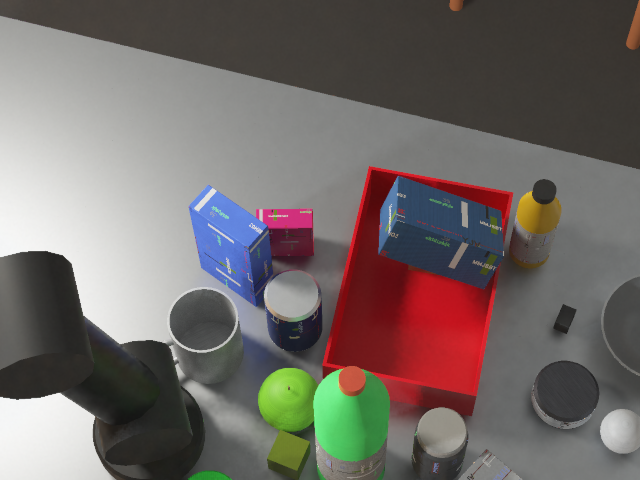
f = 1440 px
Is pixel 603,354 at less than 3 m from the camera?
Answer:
Yes
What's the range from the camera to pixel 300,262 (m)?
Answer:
It's 2.00 m away.
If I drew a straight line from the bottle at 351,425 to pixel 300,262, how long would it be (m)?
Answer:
Looks like 0.42 m.
